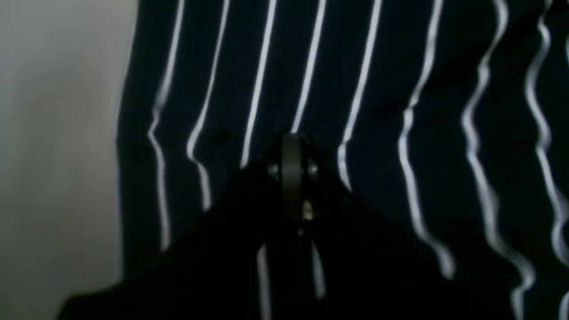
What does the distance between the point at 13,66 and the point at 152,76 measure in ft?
0.377

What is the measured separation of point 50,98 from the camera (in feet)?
0.499

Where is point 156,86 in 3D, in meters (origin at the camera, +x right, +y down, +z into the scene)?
(-0.077, -0.044, 0.139)

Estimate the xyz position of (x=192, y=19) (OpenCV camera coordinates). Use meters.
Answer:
(-0.054, -0.080, 0.134)

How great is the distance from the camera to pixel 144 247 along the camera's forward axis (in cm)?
13.2

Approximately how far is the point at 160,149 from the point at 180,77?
4.3 centimetres

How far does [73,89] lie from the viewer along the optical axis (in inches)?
5.81

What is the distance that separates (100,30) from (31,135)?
0.084 m

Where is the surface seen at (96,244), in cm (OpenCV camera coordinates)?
(-11.1, 4.7, 13.7)

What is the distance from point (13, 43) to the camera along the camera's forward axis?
16.2 centimetres

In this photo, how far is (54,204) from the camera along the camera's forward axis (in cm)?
14.7

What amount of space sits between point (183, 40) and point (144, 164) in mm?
74

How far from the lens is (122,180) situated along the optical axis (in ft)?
0.455

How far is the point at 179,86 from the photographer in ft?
0.449

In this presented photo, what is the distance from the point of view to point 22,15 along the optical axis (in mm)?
160

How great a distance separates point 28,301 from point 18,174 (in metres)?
0.082

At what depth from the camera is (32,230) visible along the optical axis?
15.1cm
